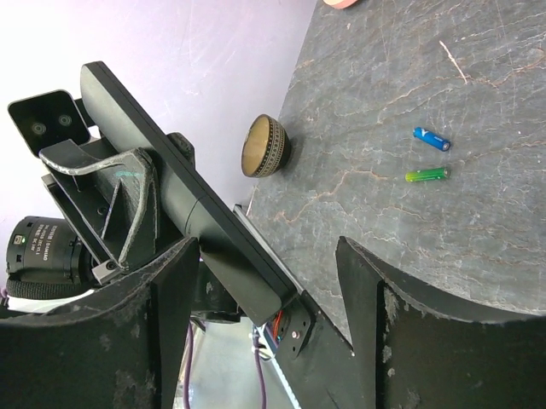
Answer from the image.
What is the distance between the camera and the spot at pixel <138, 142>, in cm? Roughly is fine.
15

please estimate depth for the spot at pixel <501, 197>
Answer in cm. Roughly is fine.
26

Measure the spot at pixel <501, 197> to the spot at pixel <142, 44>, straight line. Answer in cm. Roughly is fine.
61

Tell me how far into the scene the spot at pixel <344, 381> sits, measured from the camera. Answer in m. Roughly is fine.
0.36

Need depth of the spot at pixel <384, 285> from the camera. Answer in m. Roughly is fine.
0.09

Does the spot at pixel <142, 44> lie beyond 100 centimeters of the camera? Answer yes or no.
No

